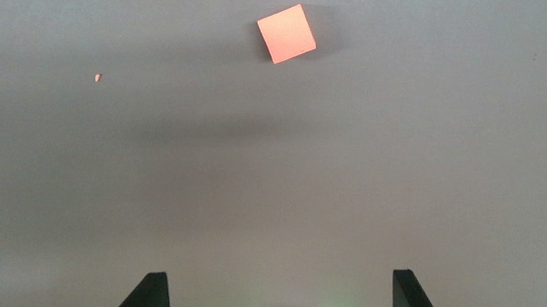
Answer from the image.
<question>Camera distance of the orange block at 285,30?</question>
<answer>50.2 cm.</answer>
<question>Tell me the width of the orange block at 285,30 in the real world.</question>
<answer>6.0 cm.</answer>
